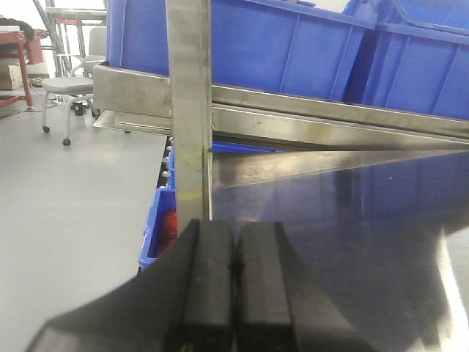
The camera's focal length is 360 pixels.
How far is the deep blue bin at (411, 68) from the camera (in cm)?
64.2
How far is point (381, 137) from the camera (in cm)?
63.9
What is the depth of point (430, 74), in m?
0.672
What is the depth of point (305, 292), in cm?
8.0
